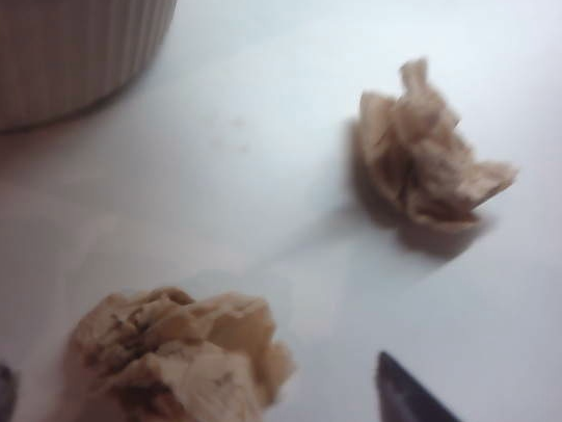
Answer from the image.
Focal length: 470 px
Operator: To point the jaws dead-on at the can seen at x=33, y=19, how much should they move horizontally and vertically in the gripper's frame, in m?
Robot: 0.05m left and 0.05m up
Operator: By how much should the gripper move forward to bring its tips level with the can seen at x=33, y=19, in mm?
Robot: around 81mm
